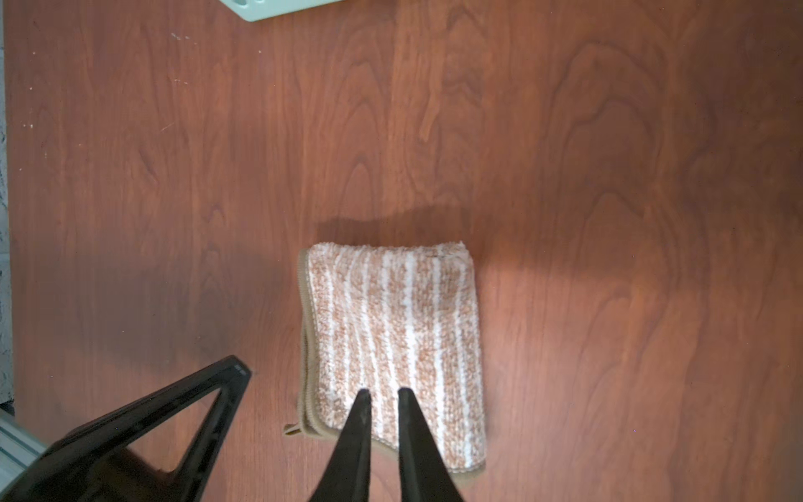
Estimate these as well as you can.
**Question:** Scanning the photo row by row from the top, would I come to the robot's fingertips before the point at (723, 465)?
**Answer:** yes

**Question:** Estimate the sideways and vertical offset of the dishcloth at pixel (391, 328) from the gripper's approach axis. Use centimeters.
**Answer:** 0.1 to the left, 2.5 down

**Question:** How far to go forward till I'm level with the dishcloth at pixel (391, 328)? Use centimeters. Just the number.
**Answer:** 6.6

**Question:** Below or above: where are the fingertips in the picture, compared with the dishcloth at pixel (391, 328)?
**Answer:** below

